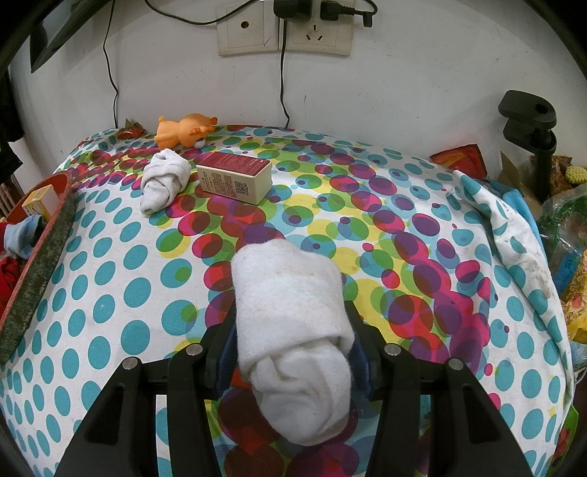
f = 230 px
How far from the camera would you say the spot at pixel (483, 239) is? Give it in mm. 147 mm
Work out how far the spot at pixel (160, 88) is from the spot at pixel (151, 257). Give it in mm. 246 mm
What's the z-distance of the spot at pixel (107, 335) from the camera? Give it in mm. 94 mm
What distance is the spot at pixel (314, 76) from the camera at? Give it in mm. 200 mm
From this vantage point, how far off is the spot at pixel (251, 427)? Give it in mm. 73 mm
